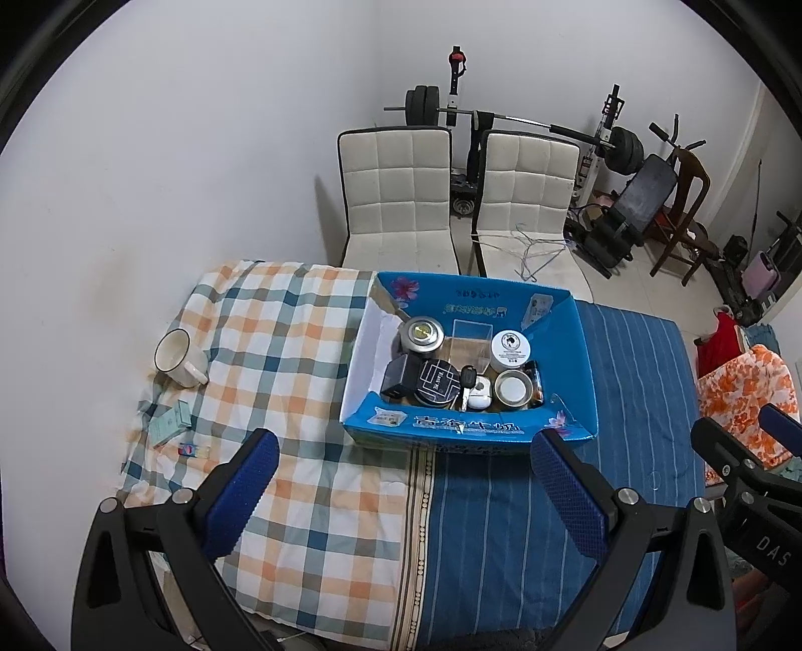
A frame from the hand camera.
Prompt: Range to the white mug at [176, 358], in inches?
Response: That's 19 in.

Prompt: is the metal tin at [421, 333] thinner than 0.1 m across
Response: yes

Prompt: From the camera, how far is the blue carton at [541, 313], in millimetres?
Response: Depth: 492 mm.

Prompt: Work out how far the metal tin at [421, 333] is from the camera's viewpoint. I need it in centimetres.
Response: It's 49 cm away.

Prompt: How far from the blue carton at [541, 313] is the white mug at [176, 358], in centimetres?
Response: About 69 cm.

